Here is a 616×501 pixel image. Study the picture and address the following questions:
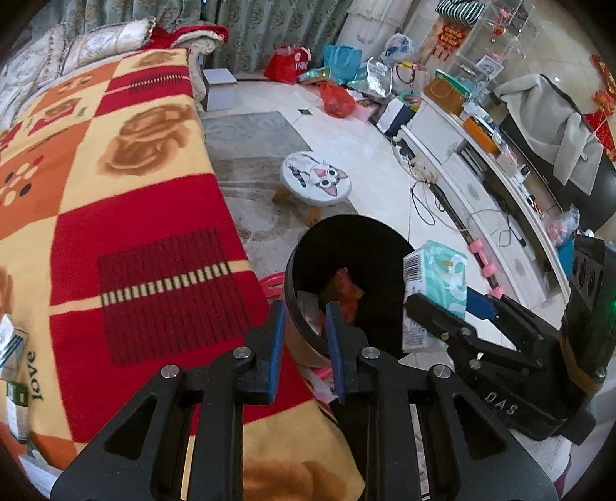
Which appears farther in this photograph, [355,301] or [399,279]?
[355,301]

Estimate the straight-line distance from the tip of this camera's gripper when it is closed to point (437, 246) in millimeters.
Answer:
108

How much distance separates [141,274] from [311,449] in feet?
0.727

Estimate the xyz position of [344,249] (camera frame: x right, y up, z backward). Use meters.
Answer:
(0.064, 0.004, -0.376)

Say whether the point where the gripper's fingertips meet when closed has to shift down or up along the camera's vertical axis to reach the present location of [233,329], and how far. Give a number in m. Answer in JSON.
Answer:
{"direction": "down", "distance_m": 0.032}

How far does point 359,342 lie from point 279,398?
0.131 m

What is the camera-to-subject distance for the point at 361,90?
1.486 meters

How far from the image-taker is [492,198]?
104.9 cm

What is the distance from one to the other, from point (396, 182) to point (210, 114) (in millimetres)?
1146

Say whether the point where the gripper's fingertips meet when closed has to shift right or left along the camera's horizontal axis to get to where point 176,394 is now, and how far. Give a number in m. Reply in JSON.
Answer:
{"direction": "left", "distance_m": 0.040}

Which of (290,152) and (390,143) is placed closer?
(290,152)

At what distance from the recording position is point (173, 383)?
59 mm

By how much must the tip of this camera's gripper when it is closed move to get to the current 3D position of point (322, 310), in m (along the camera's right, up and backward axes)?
(0.035, -0.081, -0.331)

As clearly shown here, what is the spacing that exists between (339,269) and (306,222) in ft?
1.670

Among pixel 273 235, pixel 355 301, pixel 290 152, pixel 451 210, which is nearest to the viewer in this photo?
pixel 355 301

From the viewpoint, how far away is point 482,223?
3.704ft

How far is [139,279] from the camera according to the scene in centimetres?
18.4

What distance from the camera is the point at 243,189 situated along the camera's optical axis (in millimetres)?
901

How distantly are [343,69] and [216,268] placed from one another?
2030 millimetres

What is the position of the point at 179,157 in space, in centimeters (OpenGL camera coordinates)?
(-16.7, 12.7, -26.9)

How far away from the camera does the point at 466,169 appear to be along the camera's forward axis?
1.140 metres

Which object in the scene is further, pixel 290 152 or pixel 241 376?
pixel 290 152

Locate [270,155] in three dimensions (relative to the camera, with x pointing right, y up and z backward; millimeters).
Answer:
(-160, 455, -1052)

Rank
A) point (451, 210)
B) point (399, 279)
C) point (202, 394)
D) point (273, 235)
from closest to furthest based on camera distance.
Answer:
point (202, 394) < point (399, 279) < point (273, 235) < point (451, 210)

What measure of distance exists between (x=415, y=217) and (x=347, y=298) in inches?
36.81

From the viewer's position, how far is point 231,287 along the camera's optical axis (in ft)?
0.687

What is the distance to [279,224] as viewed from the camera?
0.868 m
